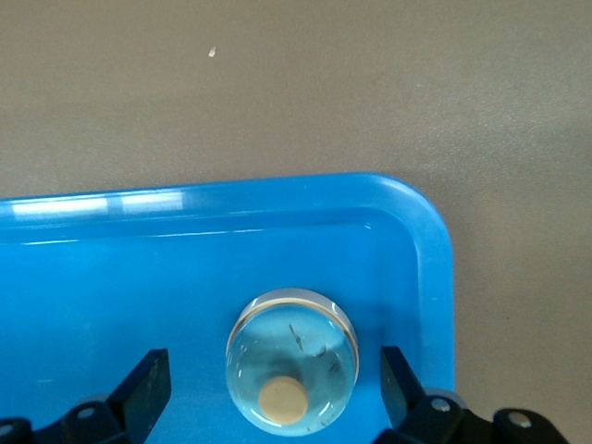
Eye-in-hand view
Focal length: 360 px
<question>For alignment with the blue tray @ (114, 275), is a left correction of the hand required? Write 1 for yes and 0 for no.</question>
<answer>1</answer>
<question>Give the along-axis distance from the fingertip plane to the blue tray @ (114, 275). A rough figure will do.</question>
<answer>Estimated 3 cm.</answer>
